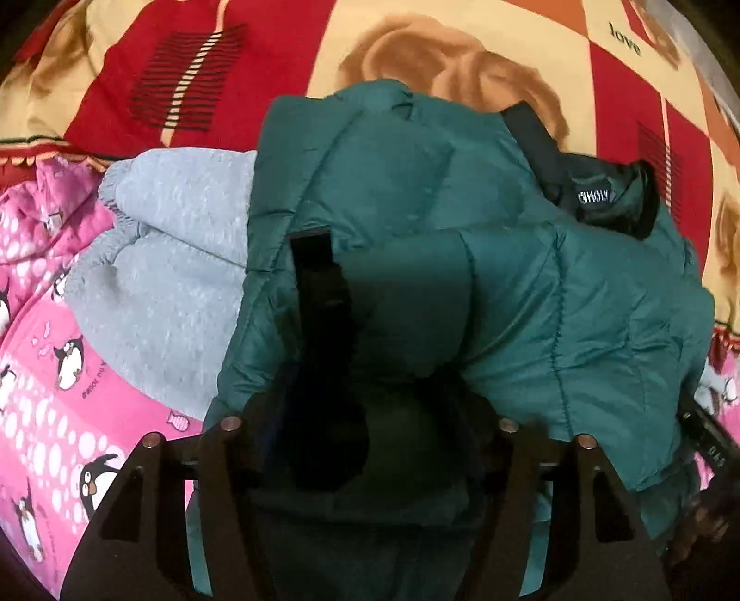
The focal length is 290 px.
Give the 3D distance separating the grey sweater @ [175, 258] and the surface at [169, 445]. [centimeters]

Approx. 14.0 centimeters.

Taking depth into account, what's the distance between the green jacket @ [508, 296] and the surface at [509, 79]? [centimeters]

Approx. 21.0 centimeters.

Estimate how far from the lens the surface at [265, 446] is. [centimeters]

Approx. 6.6 centimeters.

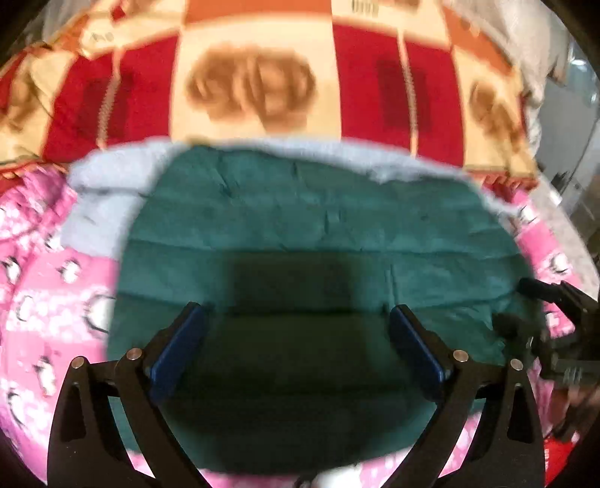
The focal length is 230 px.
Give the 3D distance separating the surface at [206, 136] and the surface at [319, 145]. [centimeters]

Approx. 16.9 centimeters.

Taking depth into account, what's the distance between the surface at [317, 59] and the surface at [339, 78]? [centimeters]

Approx. 4.8 centimeters.

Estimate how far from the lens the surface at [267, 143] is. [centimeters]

Approx. 30.4 centimeters.

